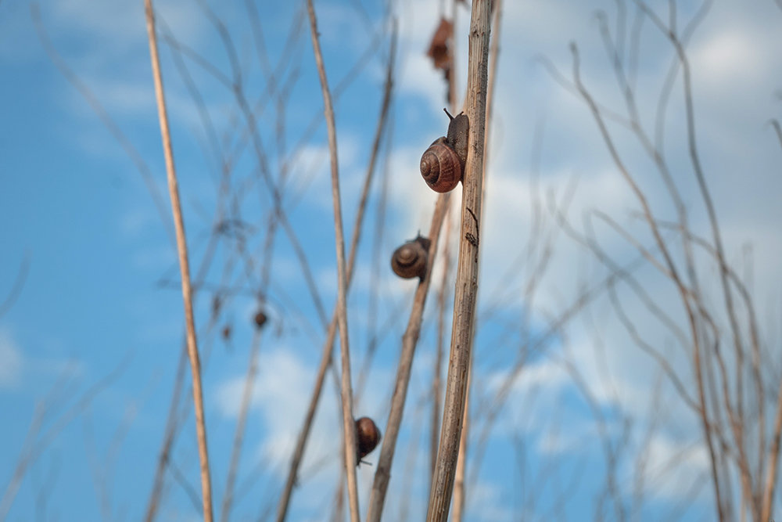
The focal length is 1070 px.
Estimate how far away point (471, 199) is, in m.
0.336
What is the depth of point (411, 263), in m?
0.450
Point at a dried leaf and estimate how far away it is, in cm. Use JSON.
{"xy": [442, 45], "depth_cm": 60.2}
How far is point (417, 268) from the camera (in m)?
0.450
